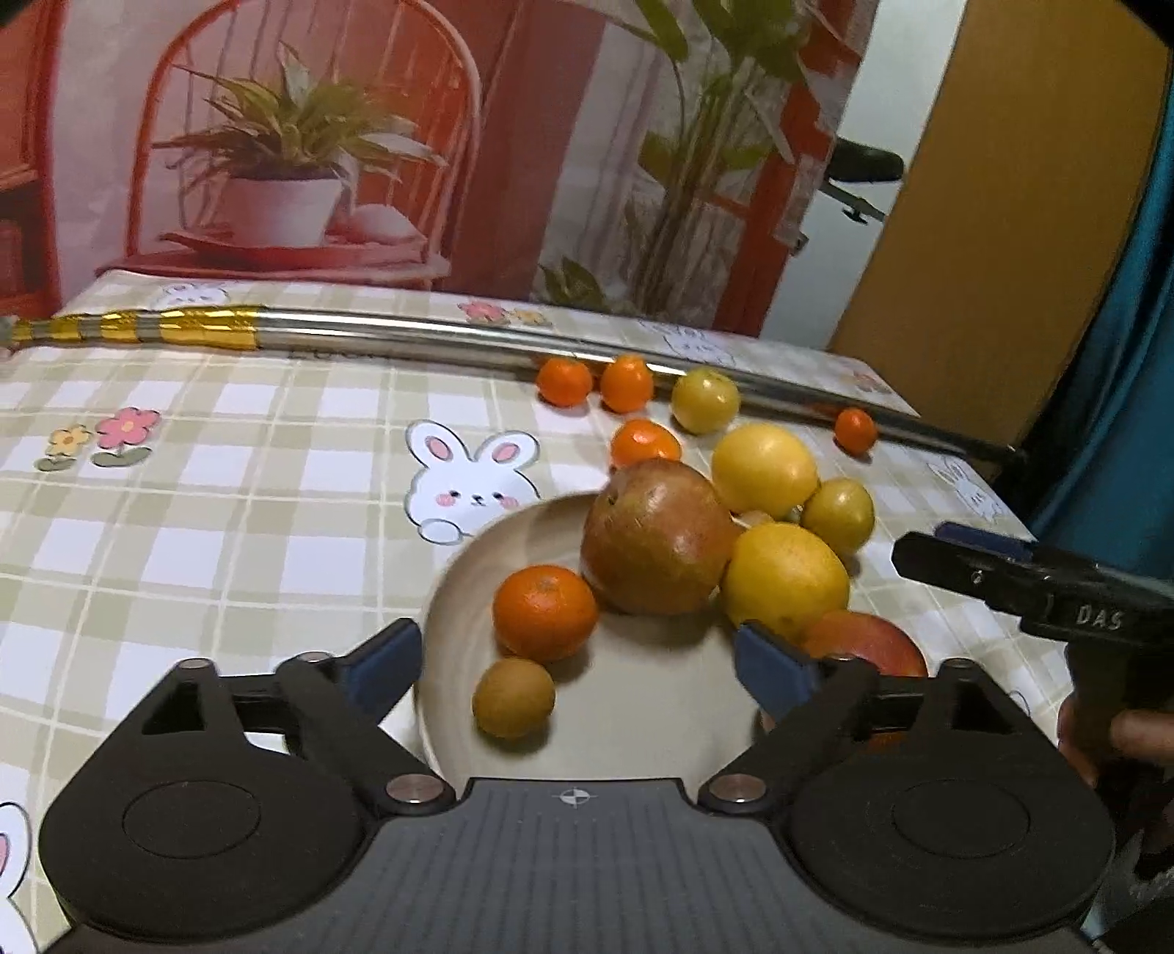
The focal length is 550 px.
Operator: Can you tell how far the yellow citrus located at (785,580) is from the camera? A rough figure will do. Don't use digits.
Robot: One hundred ninety-four millimetres
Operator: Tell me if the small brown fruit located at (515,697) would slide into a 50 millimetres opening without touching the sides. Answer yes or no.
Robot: Yes
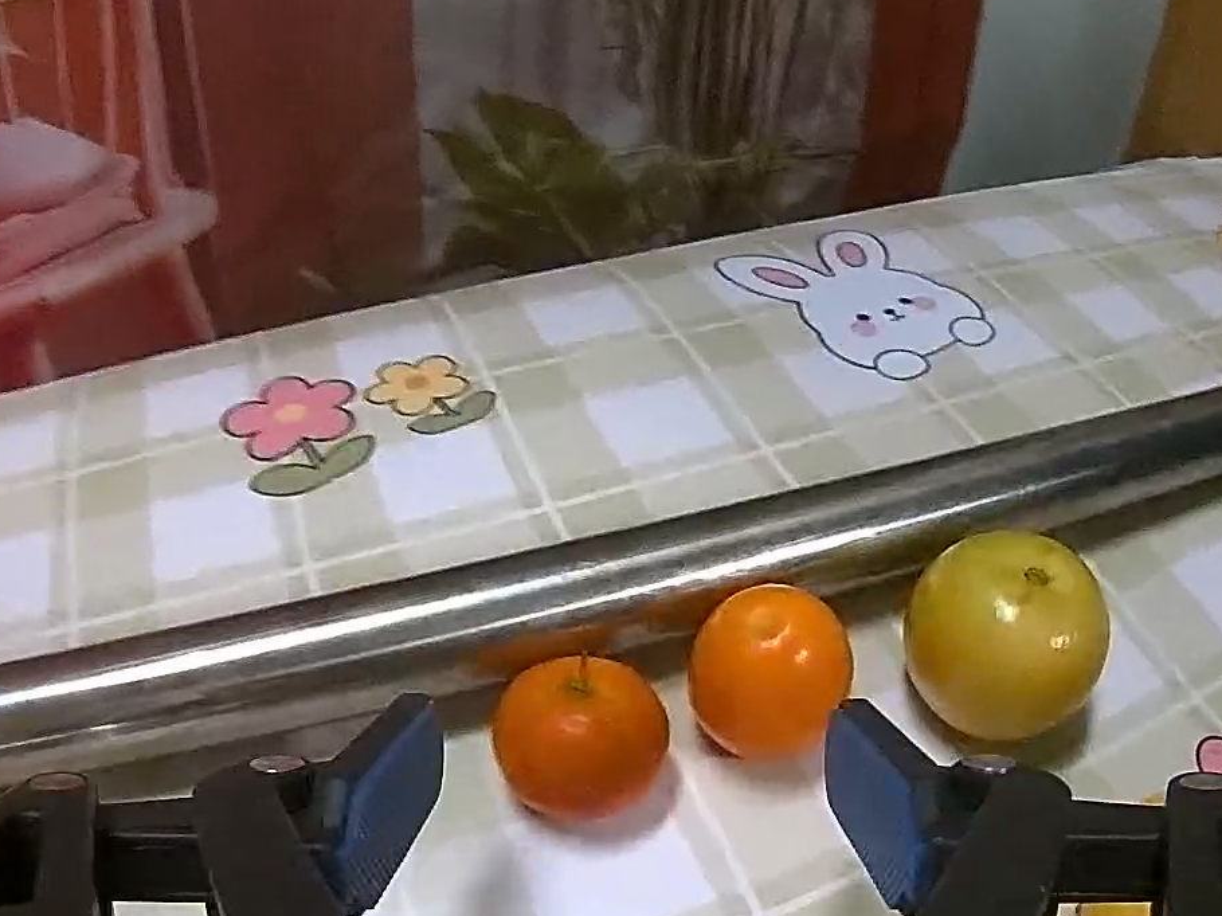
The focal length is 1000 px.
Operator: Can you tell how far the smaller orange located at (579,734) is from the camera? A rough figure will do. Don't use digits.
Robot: One hundred eighty-one millimetres
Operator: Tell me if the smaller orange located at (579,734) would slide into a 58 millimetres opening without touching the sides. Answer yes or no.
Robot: Yes
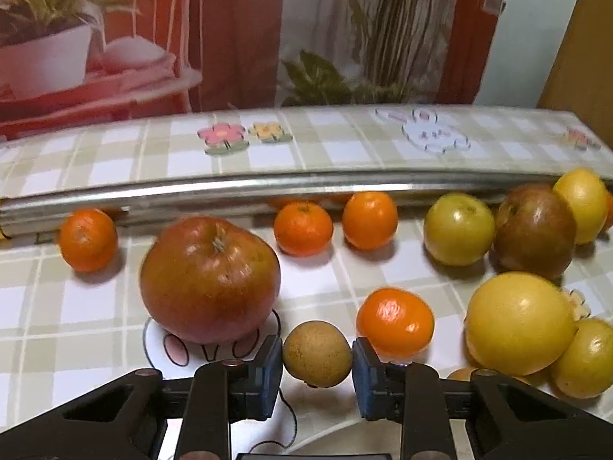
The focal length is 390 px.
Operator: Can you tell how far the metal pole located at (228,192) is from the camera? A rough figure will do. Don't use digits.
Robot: Two hundred twenty-six millimetres
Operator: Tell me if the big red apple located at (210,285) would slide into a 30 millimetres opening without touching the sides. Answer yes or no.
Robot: No
